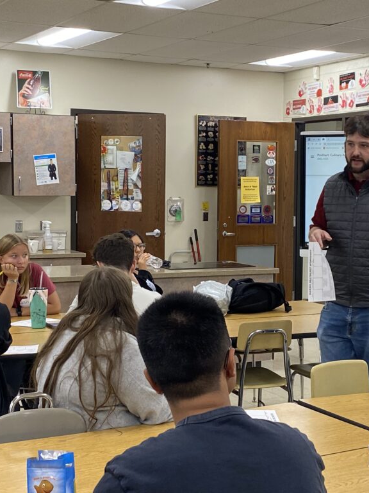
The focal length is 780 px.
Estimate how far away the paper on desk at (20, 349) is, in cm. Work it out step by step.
Endpoints: (6, 350), (38, 349)
Actual size ≈ 15.5 cm
Size in the image = √((38 − 6)² + (350 − 349)²) = 32 px
Depth = focal length × actual size / size in the image = 780 × 15.5 / 32 = 377.8 cm
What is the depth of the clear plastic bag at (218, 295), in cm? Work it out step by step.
Endpoints: (194, 286), (227, 312)
Actual size ≈ 27.2 cm
Size in the image = √((227 − 194)² + (312 − 286)²) = 42 px
Depth = focal length × actual size / size in the image = 780 × 27.2 / 42 = 505.1 cm
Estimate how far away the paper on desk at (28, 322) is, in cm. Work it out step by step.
Endpoints: (10, 323), (58, 322)
Actual size ≈ 27.8 cm
Size in the image = √((58 − 10)² + (323 − 322)²) = 48 px
Depth = focal length × actual size / size in the image = 780 × 27.8 / 48 = 451.8 cm
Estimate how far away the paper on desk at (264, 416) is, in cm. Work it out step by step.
Endpoints: (245, 411), (278, 416)
Actual size ≈ 11.5 cm
Size in the image = √((278 − 245)² + (416 − 411)²) = 33 px
Depth = focal length × actual size / size in the image = 780 × 11.5 / 33 = 271.8 cm
